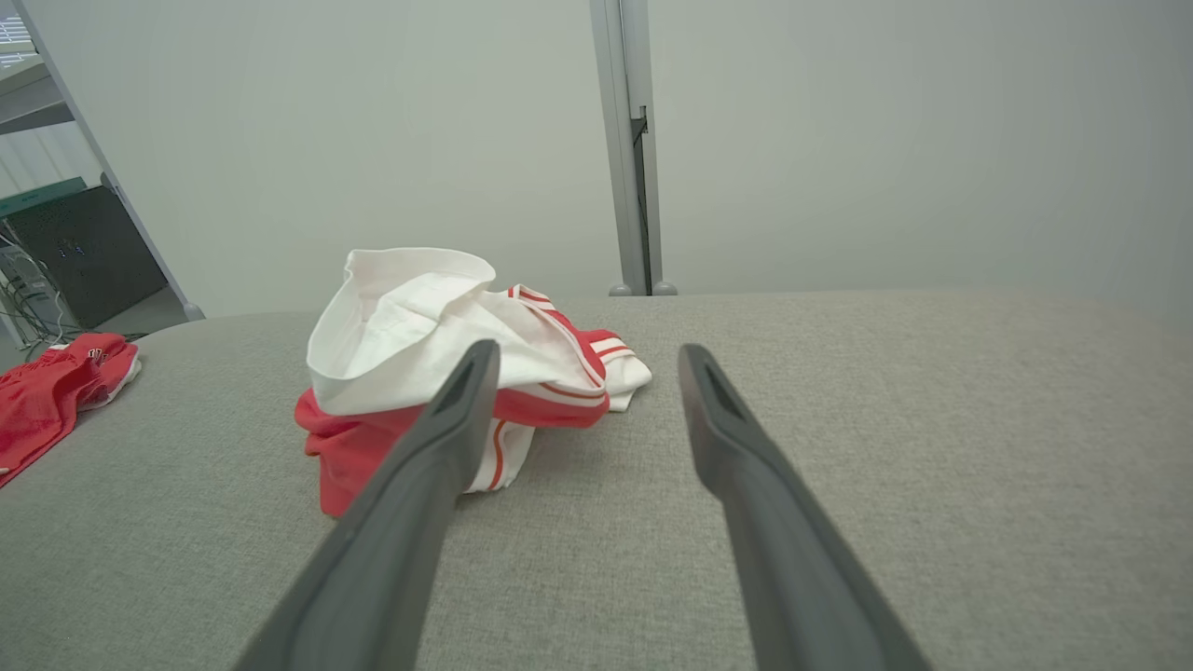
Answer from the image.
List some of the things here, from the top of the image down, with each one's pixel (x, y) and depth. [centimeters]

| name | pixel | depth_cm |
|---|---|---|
| red and white shirt | [402, 320] | 18.5 |
| red cloth | [349, 448] | 19.3 |

